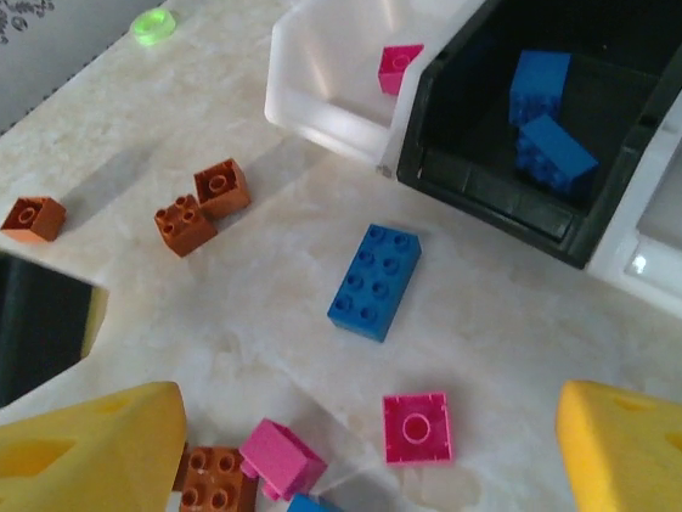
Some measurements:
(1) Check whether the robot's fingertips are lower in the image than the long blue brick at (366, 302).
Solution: Yes.
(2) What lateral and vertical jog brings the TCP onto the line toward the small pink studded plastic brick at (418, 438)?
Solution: Shift 2.3 centimeters right and 11.7 centimeters down.
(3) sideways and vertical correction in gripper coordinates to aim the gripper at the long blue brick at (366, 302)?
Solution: You'd move 0.1 centimeters left and 8.4 centimeters down.
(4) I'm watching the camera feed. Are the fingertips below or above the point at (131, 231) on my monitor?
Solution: In the image, the fingertips are below the point at (131, 231).
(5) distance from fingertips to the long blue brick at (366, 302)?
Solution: It measures 17.6 centimeters.
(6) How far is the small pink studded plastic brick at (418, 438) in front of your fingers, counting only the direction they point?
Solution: 9.0 centimeters or so.
